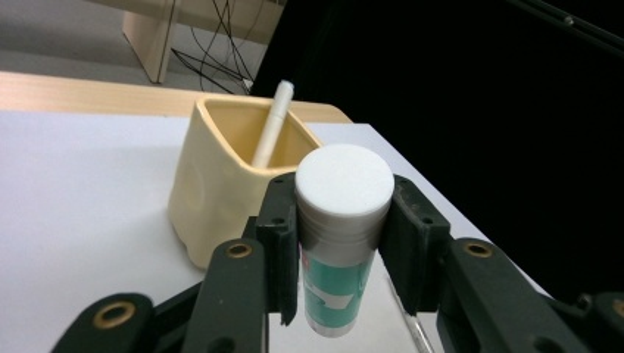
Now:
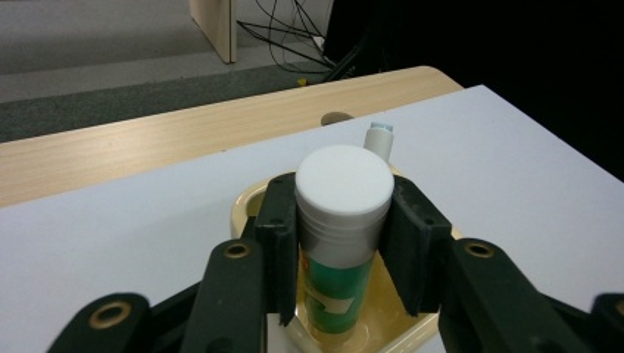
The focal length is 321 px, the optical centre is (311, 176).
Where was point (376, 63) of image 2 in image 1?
hidden
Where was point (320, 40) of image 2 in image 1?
[249, 83]
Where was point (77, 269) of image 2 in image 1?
[27, 164]
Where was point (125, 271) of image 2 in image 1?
[72, 173]
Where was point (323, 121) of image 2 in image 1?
hidden
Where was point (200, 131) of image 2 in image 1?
[142, 103]
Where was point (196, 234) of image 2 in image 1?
[135, 163]
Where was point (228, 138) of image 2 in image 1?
[166, 113]
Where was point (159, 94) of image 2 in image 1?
hidden
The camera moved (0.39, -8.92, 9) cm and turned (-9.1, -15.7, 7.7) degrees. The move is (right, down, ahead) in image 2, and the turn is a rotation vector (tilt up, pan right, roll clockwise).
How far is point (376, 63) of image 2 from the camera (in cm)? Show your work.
In image 1: hidden, so can't triangulate
Depth ≈ 128.7 cm
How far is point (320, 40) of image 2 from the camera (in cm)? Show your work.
In image 1: (249, 83)
Lens distortion: small
Corrected for the turn = (249, 83) rotated by (9.1, 15.7, -7.7) degrees = (321, 31)
Shift in y = 31 − 40 = -9 px, too small to triangulate
Depth ≈ 194.7 cm
